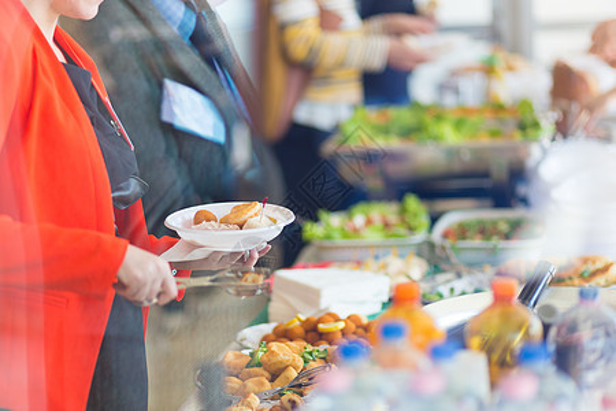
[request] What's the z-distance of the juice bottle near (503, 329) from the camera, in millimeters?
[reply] It's about 1393 mm away.
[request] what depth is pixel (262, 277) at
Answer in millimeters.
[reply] Maybe 1598 mm.
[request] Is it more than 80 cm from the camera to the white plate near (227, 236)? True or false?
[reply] true
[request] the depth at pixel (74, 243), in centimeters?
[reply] 143.8 cm or so.
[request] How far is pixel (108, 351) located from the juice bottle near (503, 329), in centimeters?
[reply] My estimate is 62.5 cm.
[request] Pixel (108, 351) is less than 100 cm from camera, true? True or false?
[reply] false
